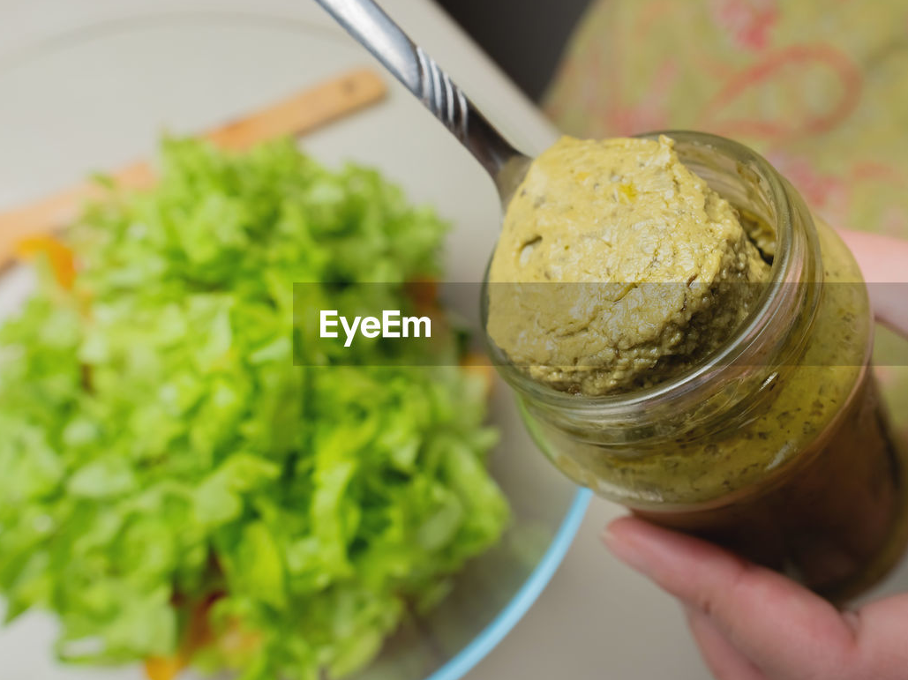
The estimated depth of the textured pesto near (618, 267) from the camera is 16.6 cm.
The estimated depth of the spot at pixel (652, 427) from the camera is 16.8 cm.
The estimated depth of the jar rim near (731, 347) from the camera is 16.0 cm.
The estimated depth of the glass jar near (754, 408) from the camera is 17.1 cm.
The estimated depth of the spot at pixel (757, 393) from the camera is 16.8 cm.
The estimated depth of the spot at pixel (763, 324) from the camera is 16.0 cm.
